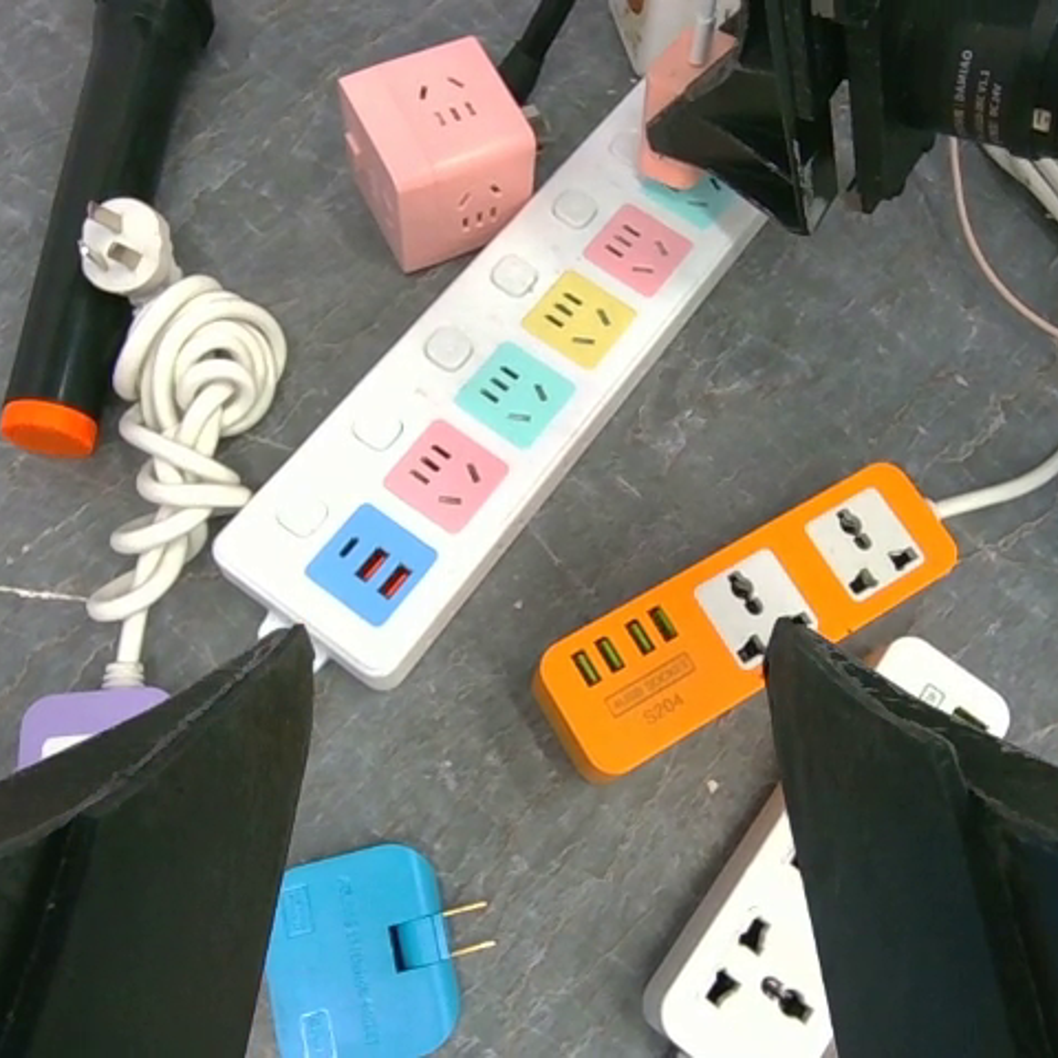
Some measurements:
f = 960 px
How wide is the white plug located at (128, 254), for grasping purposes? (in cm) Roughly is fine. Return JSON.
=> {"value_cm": 3}
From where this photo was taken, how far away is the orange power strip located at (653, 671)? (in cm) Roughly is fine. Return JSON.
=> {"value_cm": 32}
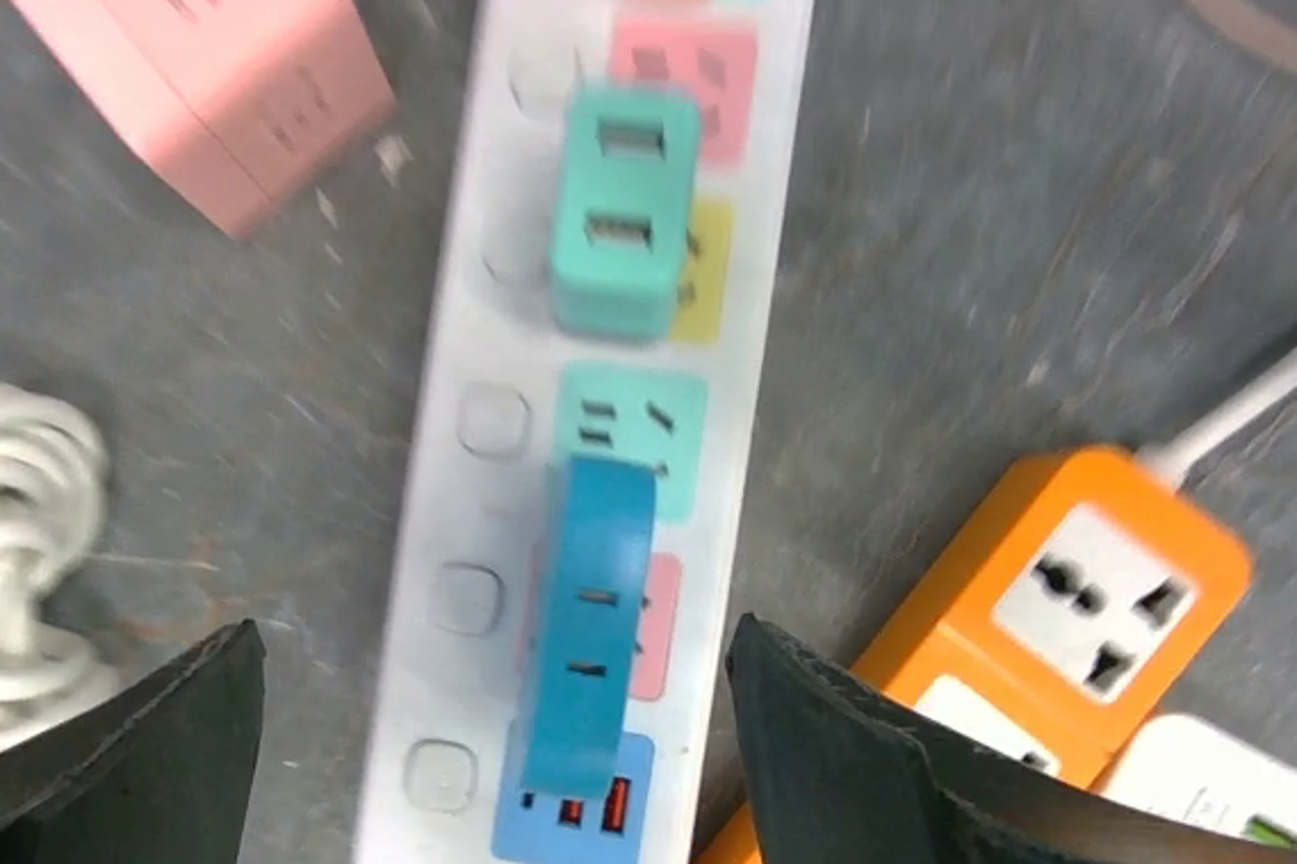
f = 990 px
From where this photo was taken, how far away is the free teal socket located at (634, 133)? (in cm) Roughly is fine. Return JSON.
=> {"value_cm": 19}
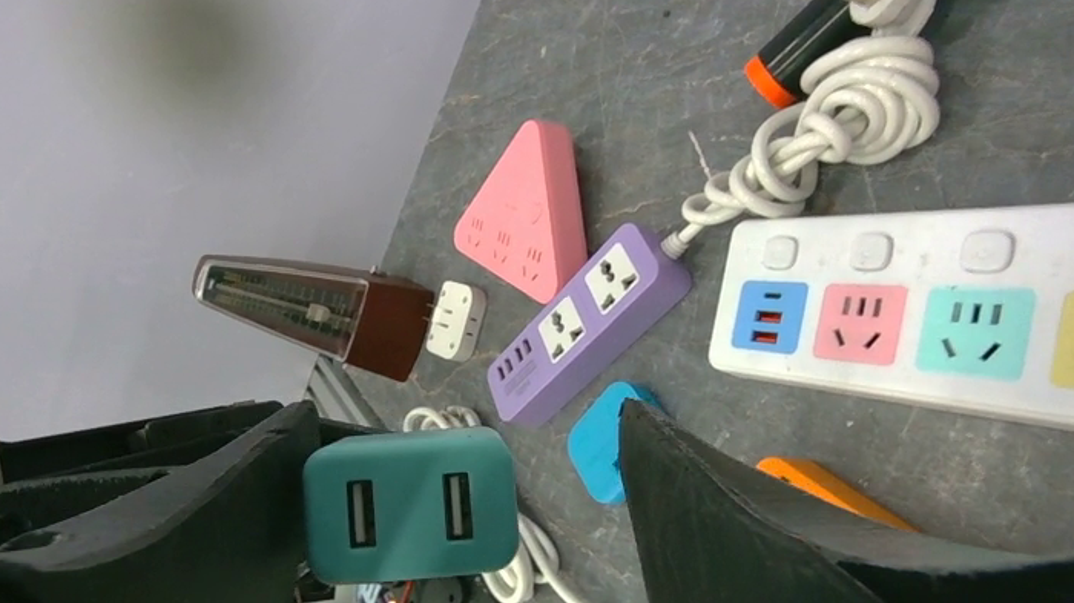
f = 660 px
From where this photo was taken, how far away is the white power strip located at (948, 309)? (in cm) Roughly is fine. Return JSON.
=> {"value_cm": 26}
